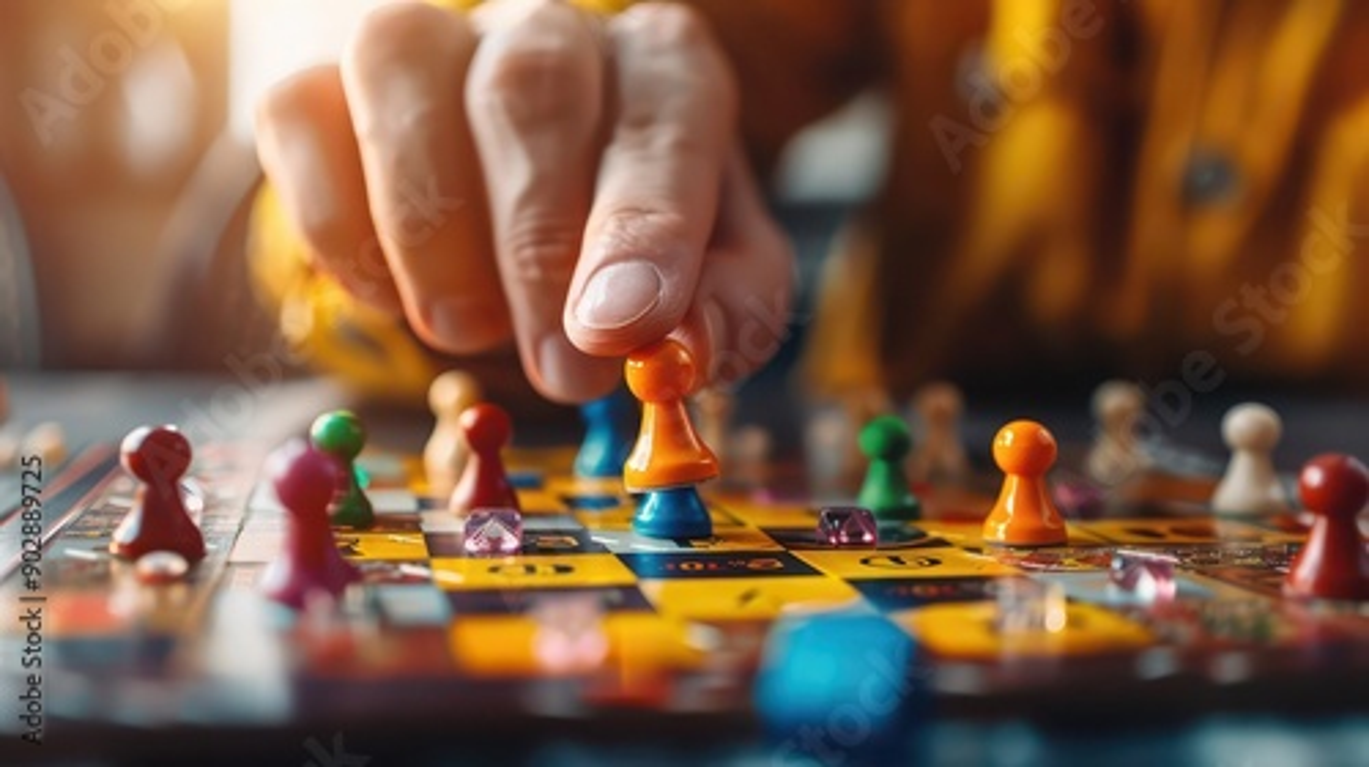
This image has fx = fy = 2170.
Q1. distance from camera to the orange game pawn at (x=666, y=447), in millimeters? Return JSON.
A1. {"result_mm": 378}

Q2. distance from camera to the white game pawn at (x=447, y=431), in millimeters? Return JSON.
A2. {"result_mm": 460}

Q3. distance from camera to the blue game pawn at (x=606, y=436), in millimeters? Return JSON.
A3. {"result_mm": 454}

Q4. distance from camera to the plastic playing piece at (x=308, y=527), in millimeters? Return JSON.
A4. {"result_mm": 326}

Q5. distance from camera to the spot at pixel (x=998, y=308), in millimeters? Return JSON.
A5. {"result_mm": 605}

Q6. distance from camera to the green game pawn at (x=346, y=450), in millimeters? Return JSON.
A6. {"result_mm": 387}

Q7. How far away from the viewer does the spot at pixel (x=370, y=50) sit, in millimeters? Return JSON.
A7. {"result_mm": 435}

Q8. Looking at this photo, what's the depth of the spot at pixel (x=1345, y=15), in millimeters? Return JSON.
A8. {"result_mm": 567}

